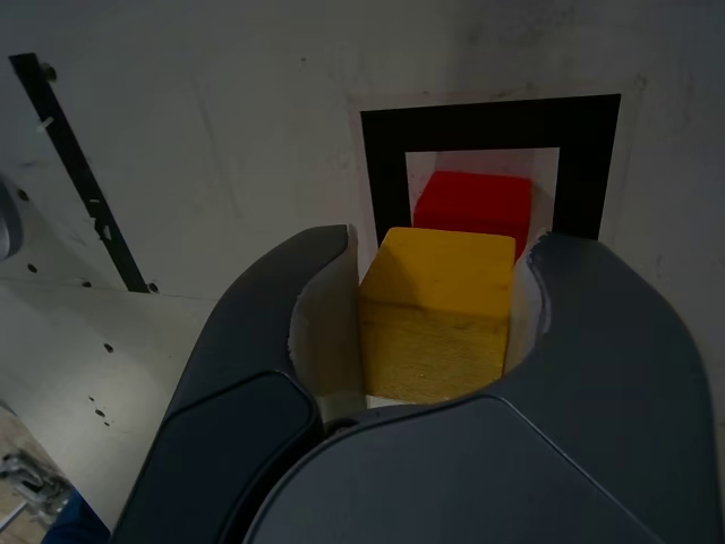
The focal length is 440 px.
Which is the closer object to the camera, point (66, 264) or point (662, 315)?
point (662, 315)

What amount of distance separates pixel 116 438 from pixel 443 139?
45.5 cm

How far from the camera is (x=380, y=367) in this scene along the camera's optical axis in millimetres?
115

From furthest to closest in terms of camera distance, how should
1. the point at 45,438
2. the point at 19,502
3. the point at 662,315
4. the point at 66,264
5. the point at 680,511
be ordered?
the point at 19,502 → the point at 45,438 → the point at 66,264 → the point at 662,315 → the point at 680,511

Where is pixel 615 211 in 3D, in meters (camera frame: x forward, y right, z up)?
(0.176, 0.103, 0.025)

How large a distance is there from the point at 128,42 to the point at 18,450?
11.251 feet

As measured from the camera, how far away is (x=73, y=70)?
223mm

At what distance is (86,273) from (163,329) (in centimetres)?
6.7

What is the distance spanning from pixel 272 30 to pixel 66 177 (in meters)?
0.171

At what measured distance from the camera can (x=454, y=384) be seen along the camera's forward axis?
0.110 meters

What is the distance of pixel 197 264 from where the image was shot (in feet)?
0.888

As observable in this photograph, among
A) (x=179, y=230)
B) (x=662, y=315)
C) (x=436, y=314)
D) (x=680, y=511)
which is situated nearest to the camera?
(x=680, y=511)

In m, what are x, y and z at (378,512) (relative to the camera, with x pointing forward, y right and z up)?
(0.051, 0.002, -0.028)

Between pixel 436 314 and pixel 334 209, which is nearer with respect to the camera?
pixel 436 314

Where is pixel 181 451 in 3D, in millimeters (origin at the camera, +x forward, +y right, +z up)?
(64, -26, -26)

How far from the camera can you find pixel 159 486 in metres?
0.060

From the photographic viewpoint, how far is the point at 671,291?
186mm

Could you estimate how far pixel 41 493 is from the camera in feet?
8.856

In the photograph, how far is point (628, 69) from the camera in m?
0.150

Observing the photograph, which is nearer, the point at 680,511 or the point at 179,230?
the point at 680,511

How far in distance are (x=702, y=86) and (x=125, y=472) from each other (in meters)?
0.590

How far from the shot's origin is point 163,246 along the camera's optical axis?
0.893 ft

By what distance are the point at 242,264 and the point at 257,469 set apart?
20.7cm
